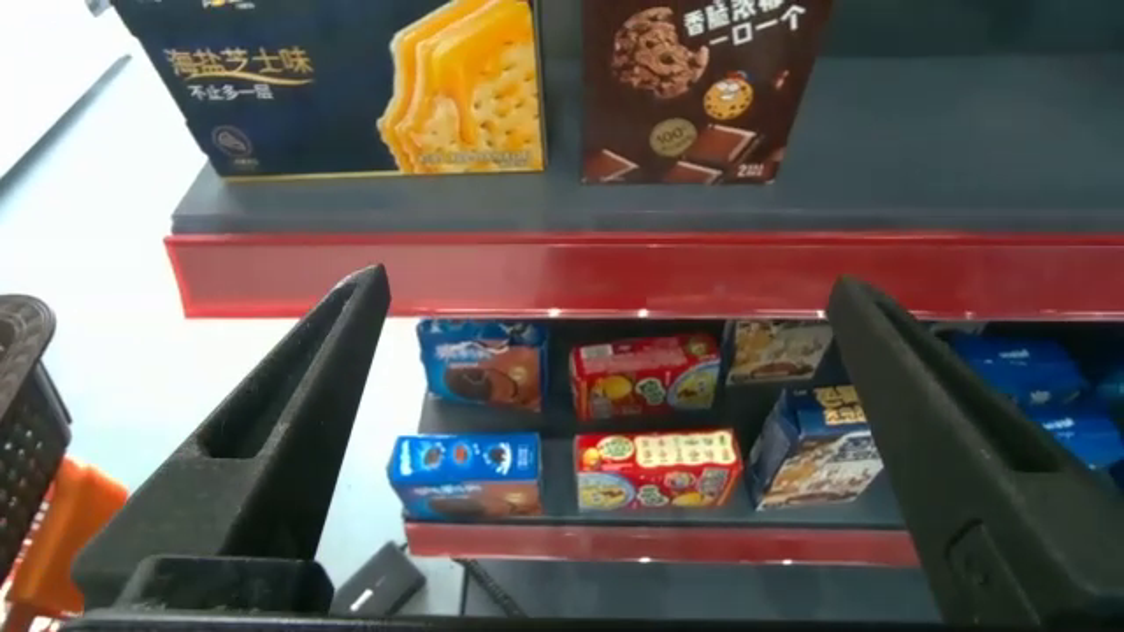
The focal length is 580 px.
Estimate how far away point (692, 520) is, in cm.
56.0
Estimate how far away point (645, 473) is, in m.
0.528
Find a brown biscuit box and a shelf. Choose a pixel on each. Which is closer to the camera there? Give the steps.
Brown biscuit box: at (692, 88), depth ≈ 21.8 cm
Shelf: at (705, 272), depth ≈ 24.3 cm
Comparison: 21.8 < 24.3
Closer: brown biscuit box
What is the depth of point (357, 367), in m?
0.112
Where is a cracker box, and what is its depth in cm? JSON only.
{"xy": [380, 88], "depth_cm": 23.3}
